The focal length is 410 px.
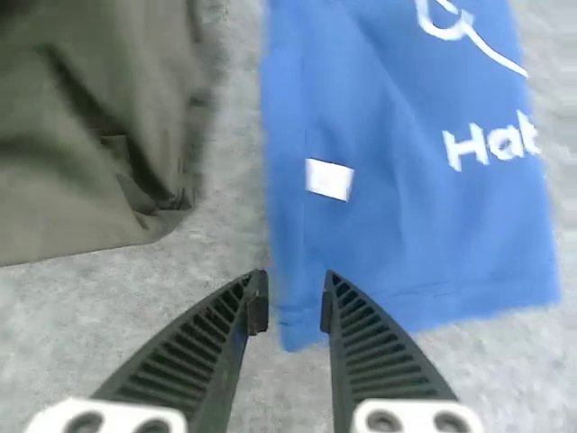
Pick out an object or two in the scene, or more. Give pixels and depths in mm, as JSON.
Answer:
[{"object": "blue shirt", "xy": [406, 162], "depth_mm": 178}]

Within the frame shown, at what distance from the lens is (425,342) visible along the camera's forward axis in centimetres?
21.9

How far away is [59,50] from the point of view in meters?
0.171

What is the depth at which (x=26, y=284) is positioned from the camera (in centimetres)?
18.3

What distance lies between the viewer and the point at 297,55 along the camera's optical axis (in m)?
0.169

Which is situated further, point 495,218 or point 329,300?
point 495,218

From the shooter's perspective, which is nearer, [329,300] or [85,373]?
[329,300]

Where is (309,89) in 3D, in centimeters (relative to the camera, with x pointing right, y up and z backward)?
(1.0, 5.1, -16.9)

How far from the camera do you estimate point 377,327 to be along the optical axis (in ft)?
0.341

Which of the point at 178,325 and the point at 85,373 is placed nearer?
the point at 178,325

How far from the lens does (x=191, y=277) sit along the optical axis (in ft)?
0.646

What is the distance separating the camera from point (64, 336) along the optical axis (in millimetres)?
187

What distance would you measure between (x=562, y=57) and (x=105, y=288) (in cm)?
27.4

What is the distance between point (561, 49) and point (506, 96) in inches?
3.16

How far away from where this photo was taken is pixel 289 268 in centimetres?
17.2

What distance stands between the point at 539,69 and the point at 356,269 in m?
0.162

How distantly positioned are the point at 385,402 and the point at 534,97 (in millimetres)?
220

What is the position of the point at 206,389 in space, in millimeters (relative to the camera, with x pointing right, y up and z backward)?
(-16, -36, -84)
